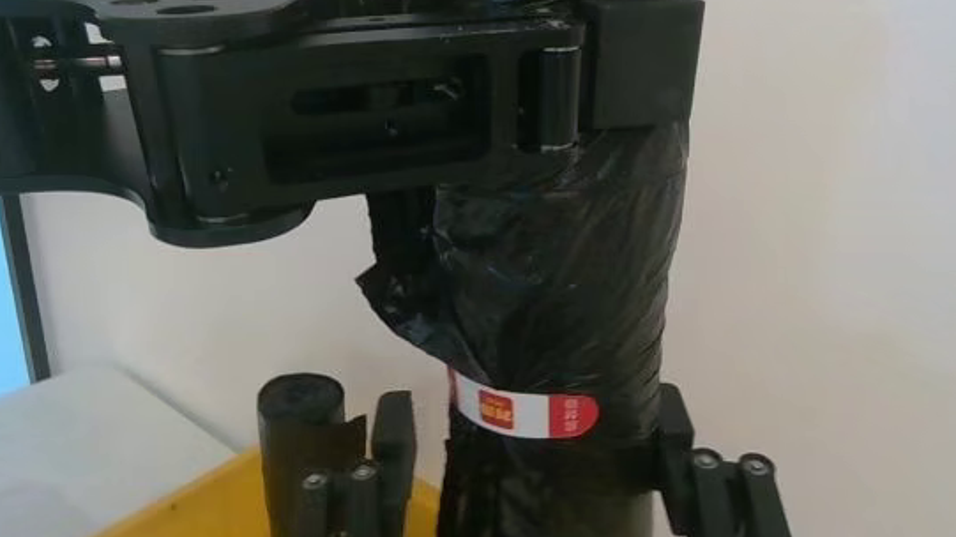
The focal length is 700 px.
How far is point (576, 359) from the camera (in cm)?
13.4
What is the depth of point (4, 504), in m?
0.511
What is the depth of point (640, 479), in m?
0.150
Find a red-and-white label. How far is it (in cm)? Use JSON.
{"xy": [525, 412], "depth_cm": 13.9}
